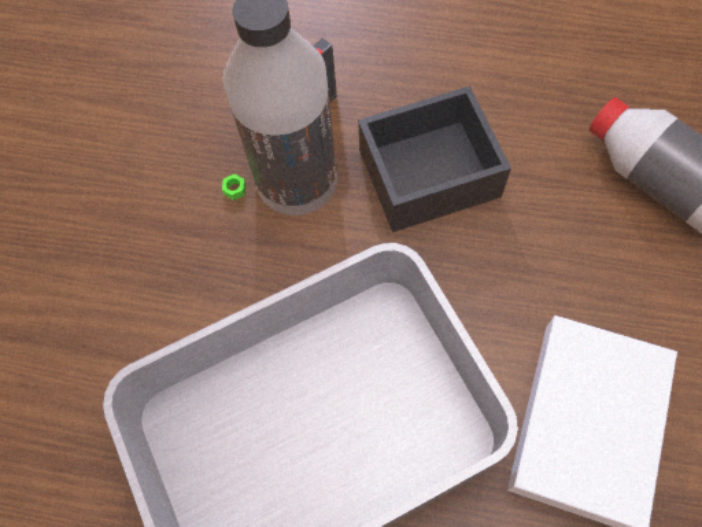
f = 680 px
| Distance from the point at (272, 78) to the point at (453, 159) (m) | 0.19 |
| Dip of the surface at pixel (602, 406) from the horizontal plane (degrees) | 0 |
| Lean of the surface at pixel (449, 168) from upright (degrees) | 90 |
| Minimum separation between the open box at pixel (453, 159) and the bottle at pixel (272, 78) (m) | 0.02 |
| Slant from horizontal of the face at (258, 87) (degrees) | 62 |
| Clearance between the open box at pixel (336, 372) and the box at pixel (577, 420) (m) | 0.01 |
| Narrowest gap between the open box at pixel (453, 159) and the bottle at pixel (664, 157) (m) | 0.07 |
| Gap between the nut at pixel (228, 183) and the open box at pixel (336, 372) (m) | 0.11 |
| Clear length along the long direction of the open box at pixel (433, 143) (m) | 0.08 |
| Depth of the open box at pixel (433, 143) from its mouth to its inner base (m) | 0.04 |
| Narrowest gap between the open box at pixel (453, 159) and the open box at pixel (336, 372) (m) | 0.04 |
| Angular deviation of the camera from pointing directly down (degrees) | 23 |
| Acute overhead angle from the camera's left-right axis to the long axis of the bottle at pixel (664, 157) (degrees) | 45 |
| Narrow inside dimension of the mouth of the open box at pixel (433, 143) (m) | 0.07 |
